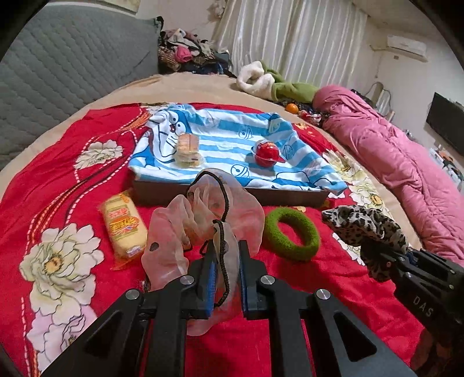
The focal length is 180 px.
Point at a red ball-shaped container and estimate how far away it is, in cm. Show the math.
Position in the image: (267, 154)
Edges: (262, 140), (272, 166)
Span in the image = √((272 − 262)² + (166 − 140)²) = 28 px
Actual span ≈ 5.0 cm
Distance = focal length × actual span ÷ span in the image = 180 × 5.0 ÷ 28 = 32.1 cm
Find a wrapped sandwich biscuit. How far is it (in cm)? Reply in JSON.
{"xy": [188, 151], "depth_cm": 27.8}
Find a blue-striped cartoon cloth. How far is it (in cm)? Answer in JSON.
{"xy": [232, 139], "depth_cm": 38.7}
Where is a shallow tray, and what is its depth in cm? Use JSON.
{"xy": [280, 197], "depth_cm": 25.3}
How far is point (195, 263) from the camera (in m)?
0.094
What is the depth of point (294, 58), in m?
1.867
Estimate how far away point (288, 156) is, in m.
0.371
